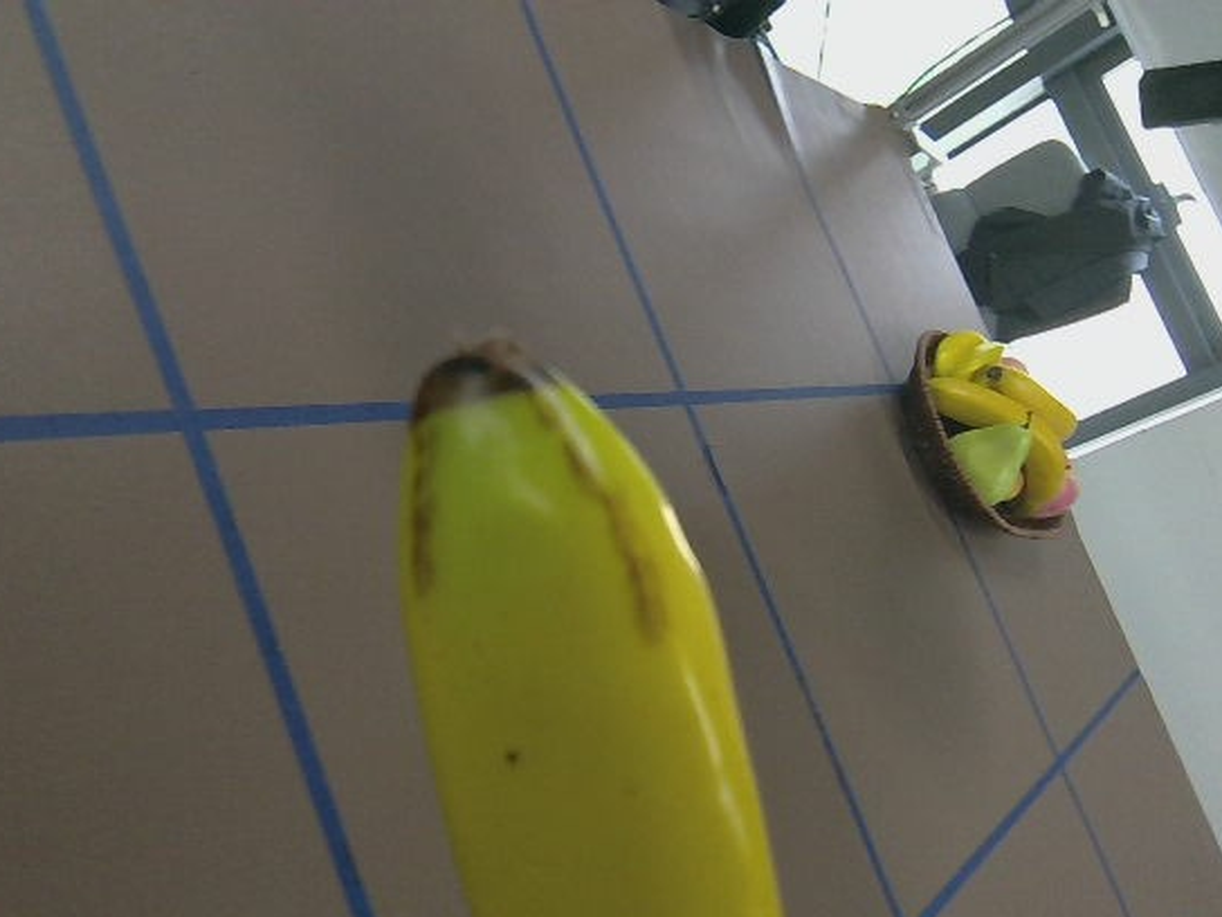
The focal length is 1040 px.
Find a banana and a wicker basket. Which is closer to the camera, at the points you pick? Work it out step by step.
Banana: at (567, 646), depth ≈ 10.4 cm
Wicker basket: at (922, 416), depth ≈ 96.7 cm
Compare the depths: 10.4 < 96.7
Answer: banana
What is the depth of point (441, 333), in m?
0.559
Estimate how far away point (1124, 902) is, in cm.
94.3
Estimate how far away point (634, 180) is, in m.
0.767
